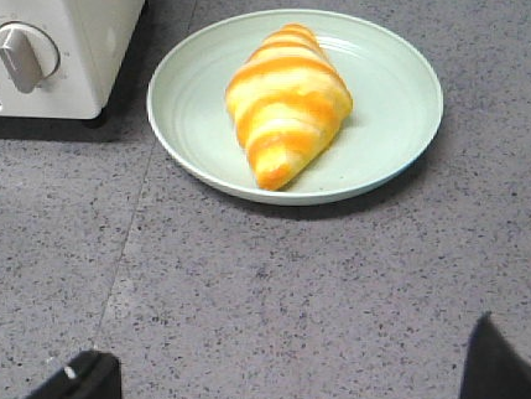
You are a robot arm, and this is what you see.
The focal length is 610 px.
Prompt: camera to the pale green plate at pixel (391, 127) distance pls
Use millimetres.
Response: 417 mm

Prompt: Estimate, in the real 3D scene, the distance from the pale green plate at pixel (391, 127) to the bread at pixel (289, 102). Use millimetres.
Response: 83 mm

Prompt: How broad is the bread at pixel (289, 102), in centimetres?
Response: 7.5 cm

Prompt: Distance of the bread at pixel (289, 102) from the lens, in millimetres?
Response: 376 mm

